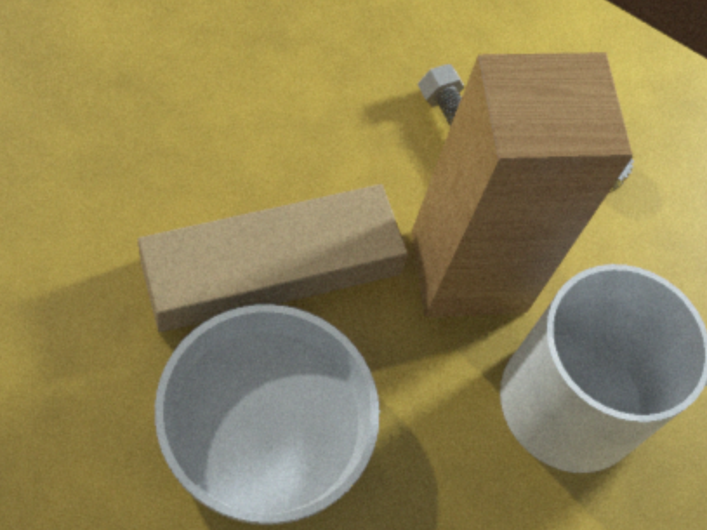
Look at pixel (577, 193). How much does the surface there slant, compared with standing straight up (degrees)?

0

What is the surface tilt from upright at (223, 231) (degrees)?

90

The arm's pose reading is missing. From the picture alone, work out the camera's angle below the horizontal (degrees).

64

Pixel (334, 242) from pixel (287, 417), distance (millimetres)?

104

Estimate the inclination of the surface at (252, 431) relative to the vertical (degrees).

90

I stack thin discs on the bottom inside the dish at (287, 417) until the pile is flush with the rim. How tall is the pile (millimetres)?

19

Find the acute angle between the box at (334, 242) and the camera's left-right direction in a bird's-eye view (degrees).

18

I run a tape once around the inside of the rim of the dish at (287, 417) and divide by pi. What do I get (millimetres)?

112

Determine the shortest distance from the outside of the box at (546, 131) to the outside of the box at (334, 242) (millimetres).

11

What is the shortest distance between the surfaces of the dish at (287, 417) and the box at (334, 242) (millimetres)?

7

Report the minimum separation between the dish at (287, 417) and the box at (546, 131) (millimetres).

54

